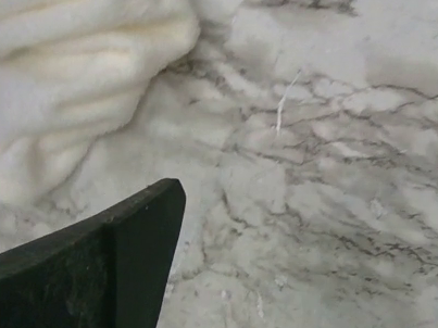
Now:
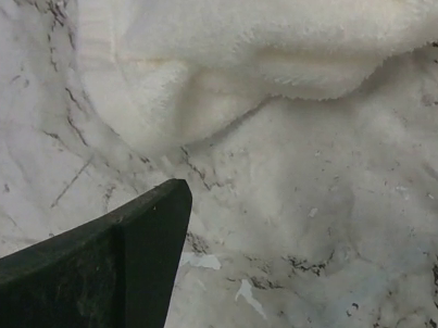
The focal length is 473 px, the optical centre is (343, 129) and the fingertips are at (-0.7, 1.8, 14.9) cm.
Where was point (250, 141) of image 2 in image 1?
[91, 176]
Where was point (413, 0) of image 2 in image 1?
[133, 49]
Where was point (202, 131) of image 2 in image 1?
[54, 179]
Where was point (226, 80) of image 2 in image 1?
[56, 139]
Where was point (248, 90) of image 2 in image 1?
[75, 141]
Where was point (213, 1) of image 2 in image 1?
[23, 94]
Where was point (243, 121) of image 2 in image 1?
[82, 164]
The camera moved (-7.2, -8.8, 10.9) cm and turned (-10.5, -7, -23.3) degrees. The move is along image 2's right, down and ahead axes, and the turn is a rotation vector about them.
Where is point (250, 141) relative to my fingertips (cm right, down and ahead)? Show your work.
Same point in image 1: (91, 176)
Lens distortion: small
With the camera's turn undone = (91, 176) rotated by (10.5, 7, 23.3) degrees = (175, 3)
Parallax in y = 3 - 141 = -138 px
Pixels from centre = 3 - 129 = -126 px
Depth = (focal length · move down - pixels from centre · move ahead) / parallax = (473 · (-8.8) - (-126) · 10.9) / (-138) = (-4162.4 - (-1373.4)) / (-138) = -2789 / (-138) = 20.2 cm
Right of the camera = (x - centre x) · depth / focal length = (250 - 343) · 20.2 / 473 = -4.0 cm
Down from the camera = (y - centre y) · depth / focal length = (141 - 129) · 20.2 / 473 = 0.5 cm
From the fingertips = (right, down, depth) - fingertips = (-4.0, 0.5, 20.2) - (-0.7, 1.8, 14.9) = (-3.3, -1.3, 5.3) cm
Would closing now pinch that exact spot? no
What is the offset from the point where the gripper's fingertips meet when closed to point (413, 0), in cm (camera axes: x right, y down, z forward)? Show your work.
Same point in image 1: (133, 49)
Lens distortion: small
With the camera's turn undone = (133, 49) rotated by (10.5, 7, 23.3) degrees = (253, -105)
Parallax in x = 253 - 413 = -160 px
Pixels from centre = 253 - 343 = -90 px
Depth = (focal length · move right - pixels from centre · move ahead) / parallax = (473 · (-7.2) - (-90) · 10.9) / (-160) = (-3405.6 - (-981)) / (-160) = -2424.6 / (-160) = 15.2 cm
Right of the camera = (x - centre x) · depth / focal length = (413 - 343) · 15.2 / 473 = 2.2 cm
Down from the camera = (y - centre y) · depth / focal length = (0 - 129) · 15.2 / 473 = -4.1 cm
From the fingertips = (right, down, depth) - fingertips = (2.2, -4.1, 15.2) - (-0.7, 1.8, 14.9) = (2.9, -5.9, 0.3) cm
Would closing now pinch that exact spot? no
